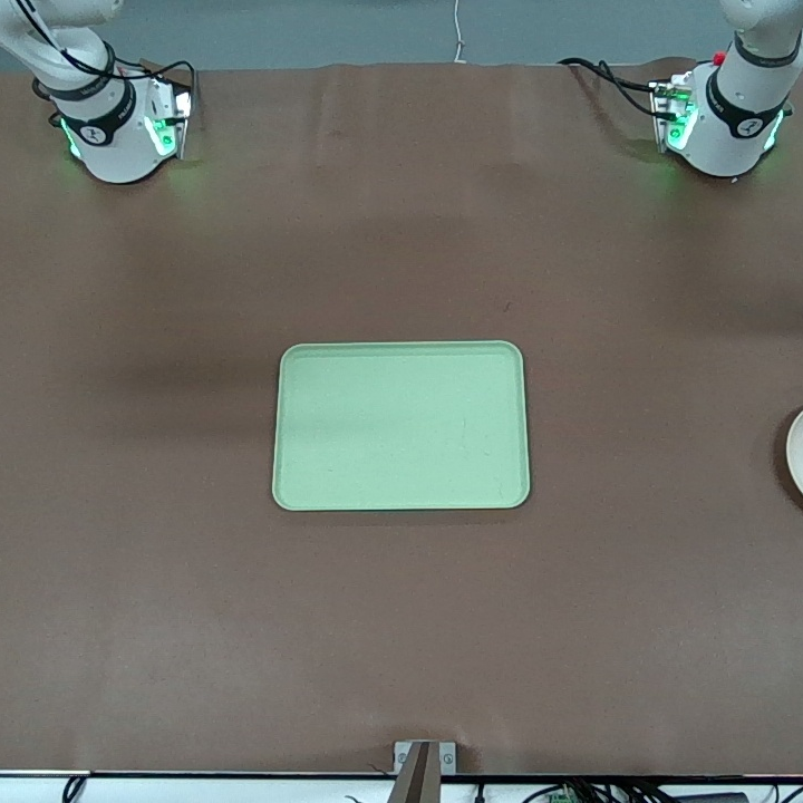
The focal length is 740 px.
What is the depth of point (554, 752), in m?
0.969
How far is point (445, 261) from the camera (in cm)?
123.5
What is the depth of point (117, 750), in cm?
98.0
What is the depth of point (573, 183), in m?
1.292
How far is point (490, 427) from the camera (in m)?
1.128
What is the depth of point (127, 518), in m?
1.094
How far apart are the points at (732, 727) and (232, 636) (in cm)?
68.6
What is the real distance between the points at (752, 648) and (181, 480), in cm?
85.4
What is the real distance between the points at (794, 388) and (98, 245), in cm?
116.7
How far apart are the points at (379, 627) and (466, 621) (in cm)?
12.2
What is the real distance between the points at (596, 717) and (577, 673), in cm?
6.0
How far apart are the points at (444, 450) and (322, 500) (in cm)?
19.7
